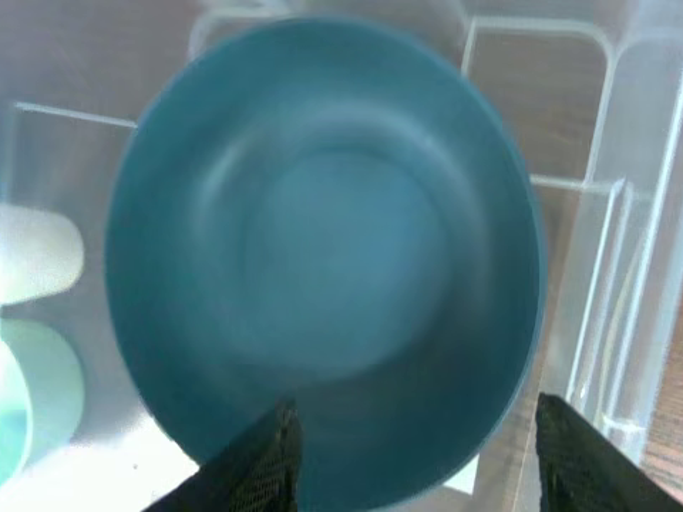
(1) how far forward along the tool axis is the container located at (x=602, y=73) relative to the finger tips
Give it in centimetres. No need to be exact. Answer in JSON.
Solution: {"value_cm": 17}
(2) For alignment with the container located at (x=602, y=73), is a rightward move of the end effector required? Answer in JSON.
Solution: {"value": true}
